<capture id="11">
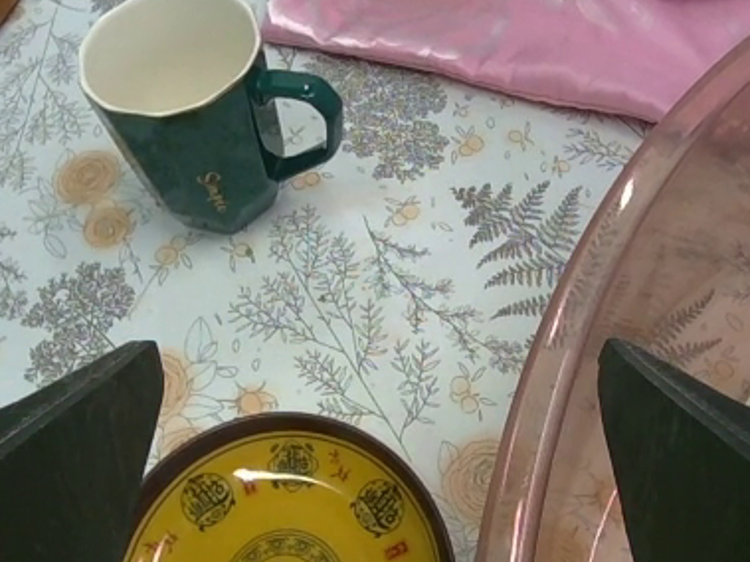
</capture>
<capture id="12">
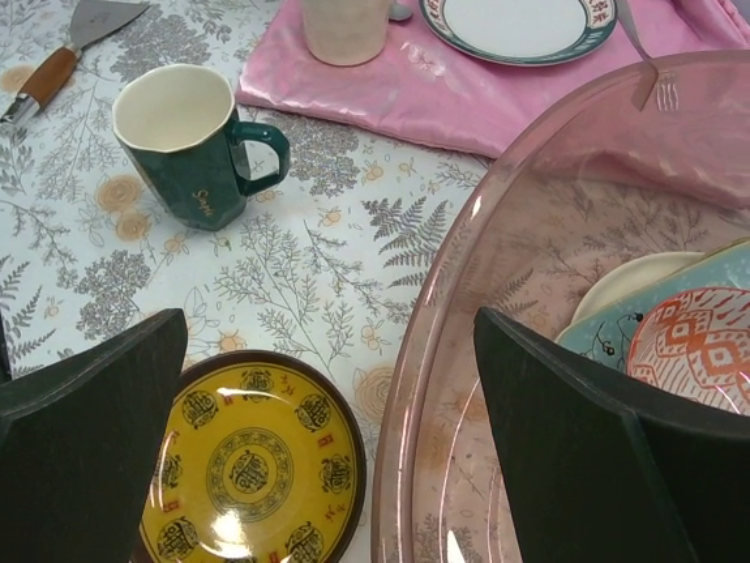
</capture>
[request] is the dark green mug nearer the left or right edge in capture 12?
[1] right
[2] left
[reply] [2] left
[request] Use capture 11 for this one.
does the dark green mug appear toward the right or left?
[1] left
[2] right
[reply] [1] left
